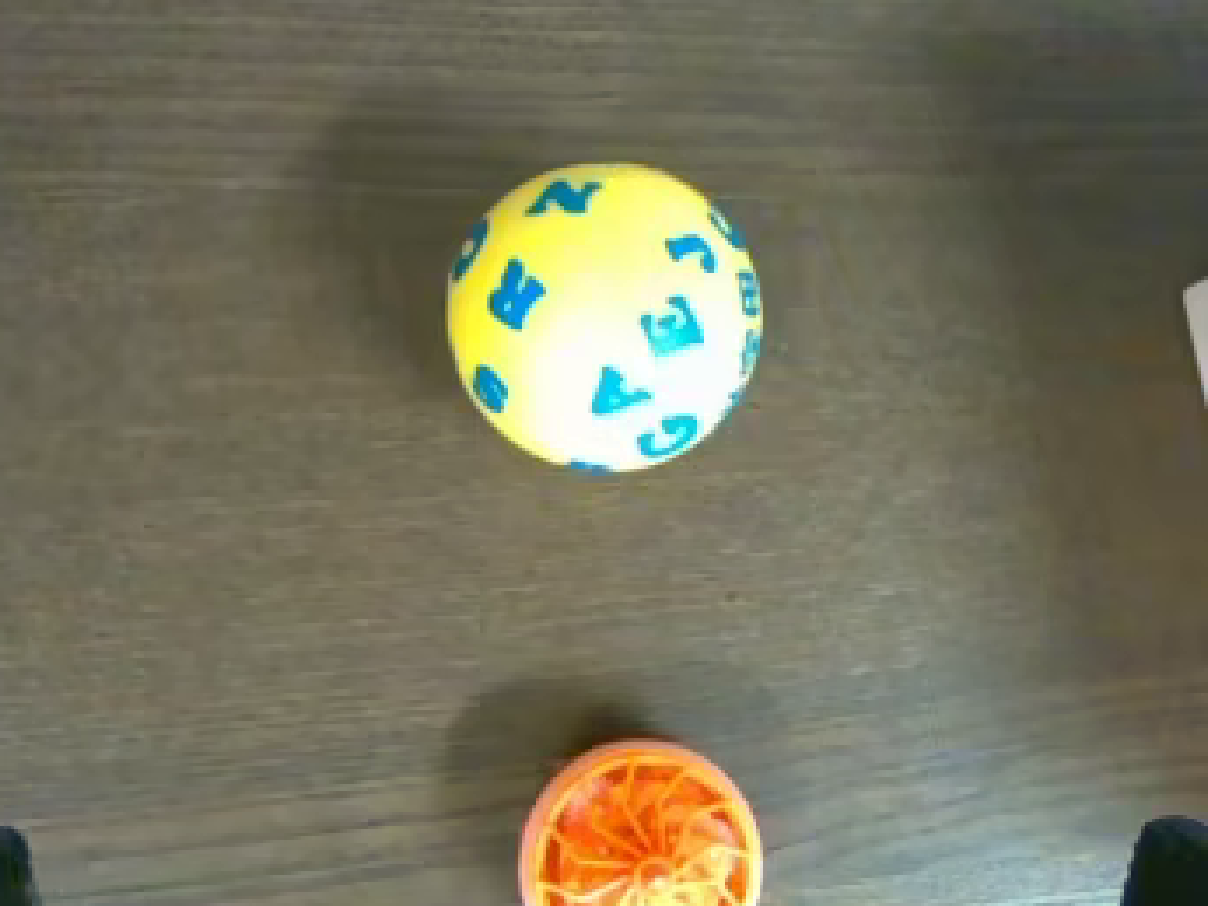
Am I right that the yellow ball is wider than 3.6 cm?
yes
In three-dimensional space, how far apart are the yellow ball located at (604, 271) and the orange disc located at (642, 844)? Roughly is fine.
That's roughly 12 cm.
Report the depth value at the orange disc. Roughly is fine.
Looks like 24 cm.
